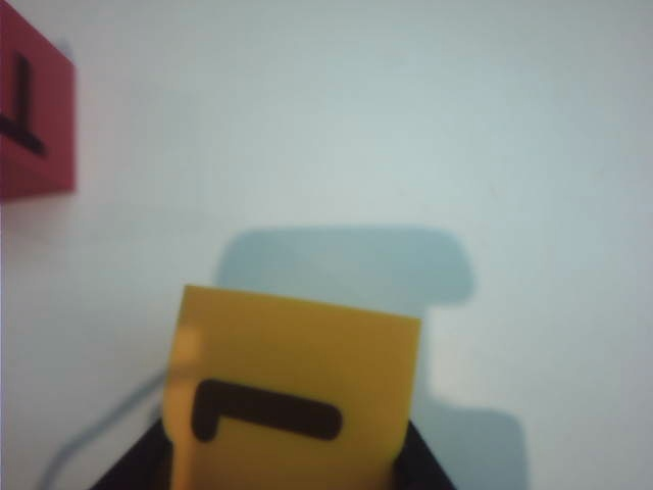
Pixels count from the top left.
farther one between the surface at (232, 397) and the surface at (272, 217) ... The surface at (272, 217)
lens-to-surface at (176, 301) distance ... 16 cm
lens-to-surface at (129, 205) distance ... 17 cm
